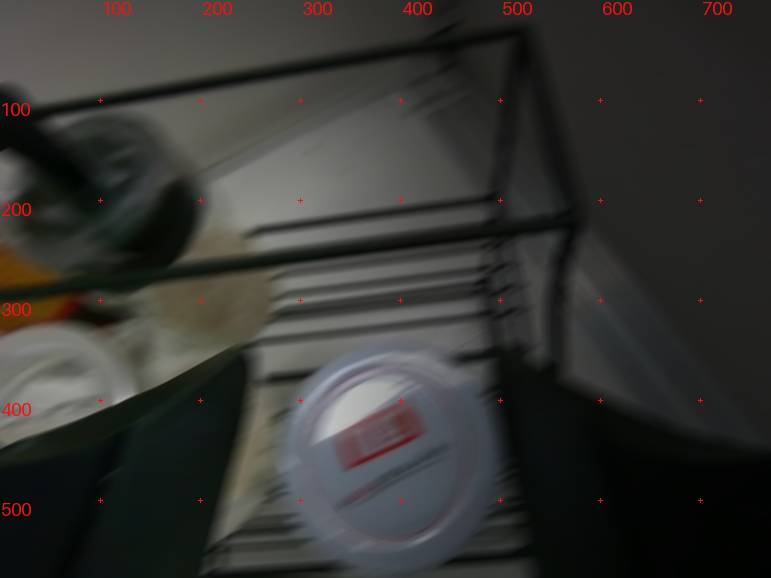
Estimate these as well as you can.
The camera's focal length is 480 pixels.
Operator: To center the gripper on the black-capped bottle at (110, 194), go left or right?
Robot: left
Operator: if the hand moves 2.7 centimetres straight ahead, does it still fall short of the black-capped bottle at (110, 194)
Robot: yes
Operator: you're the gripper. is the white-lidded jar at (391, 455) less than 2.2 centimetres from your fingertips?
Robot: no
